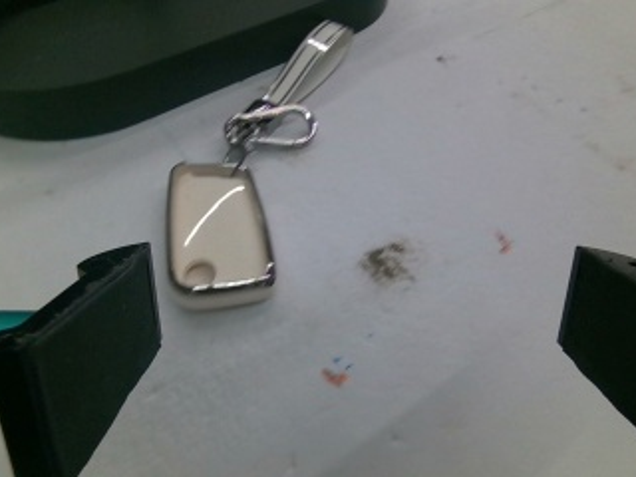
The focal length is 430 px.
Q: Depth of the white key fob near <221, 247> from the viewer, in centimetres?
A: 17 centimetres
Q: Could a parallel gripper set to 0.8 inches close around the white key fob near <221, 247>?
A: No
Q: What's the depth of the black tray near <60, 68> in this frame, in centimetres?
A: 24 centimetres
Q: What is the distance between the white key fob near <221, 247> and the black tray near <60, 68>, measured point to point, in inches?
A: 7 inches
